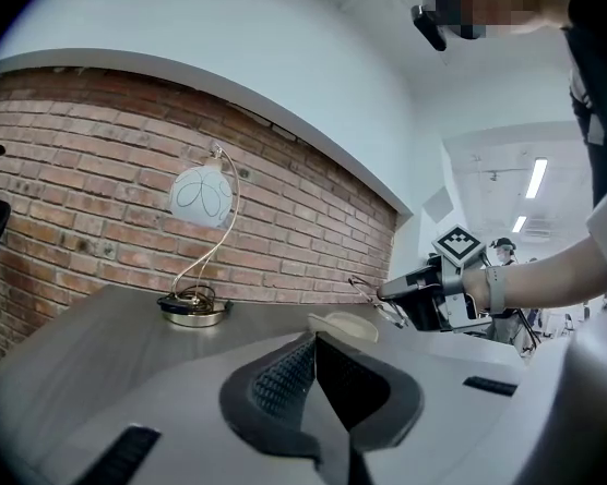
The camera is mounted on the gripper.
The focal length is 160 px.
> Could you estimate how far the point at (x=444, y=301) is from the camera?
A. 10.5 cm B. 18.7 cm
B
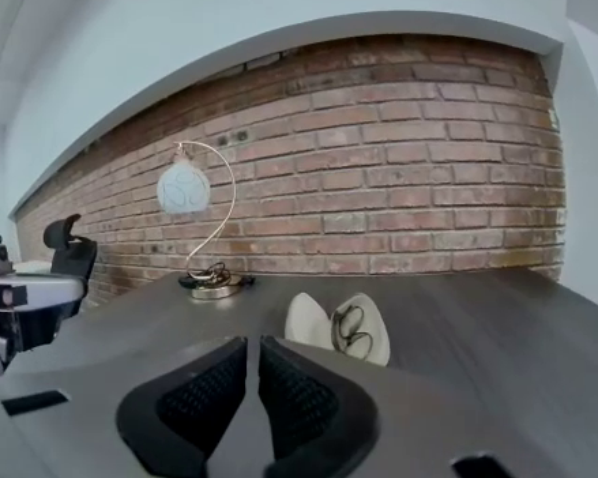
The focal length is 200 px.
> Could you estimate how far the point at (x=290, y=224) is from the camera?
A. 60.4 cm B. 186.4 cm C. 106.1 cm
A
